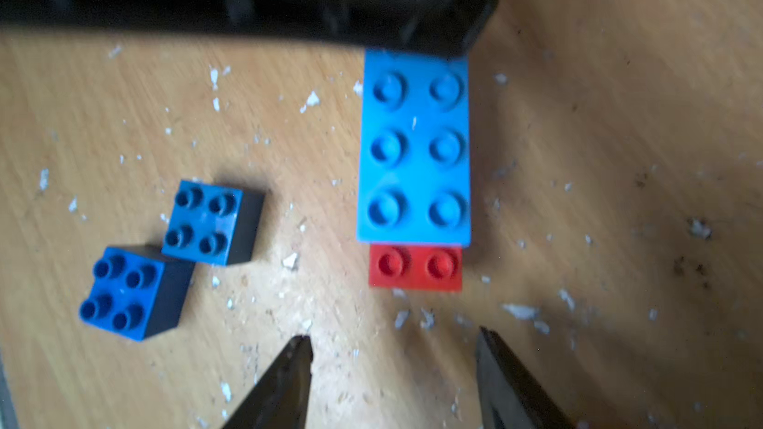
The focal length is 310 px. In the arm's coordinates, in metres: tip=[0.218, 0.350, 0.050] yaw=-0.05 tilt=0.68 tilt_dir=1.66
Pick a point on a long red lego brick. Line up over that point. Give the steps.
Long red lego brick: pixel (409, 267)
Where the gripper would land: (396, 319)
Offset right in the image ~ 0.008 m
Offset up in the image ~ 0.023 m
Image right, in the arm's axes = (cos(yaw), sin(yaw)) = (cos(-0.05), sin(-0.05)) = (0.999, -0.050)
Image up, in the arm's axes = (-sin(yaw), cos(yaw)) = (0.050, 0.999)
Move = offset right * image right + offset up * image up = 0.008 * (0.999, -0.050) + 0.023 * (0.050, 0.999) = (0.009, 0.023) m
New position = tip + move = (0.218, 0.350) + (0.009, 0.023) = (0.227, 0.373) m
Distance to move = sqrt(0.009**2 + 0.023**2) = 0.025 m
Lined up before moving (within 0.02 m)? 0.025 >= 0.02, so no
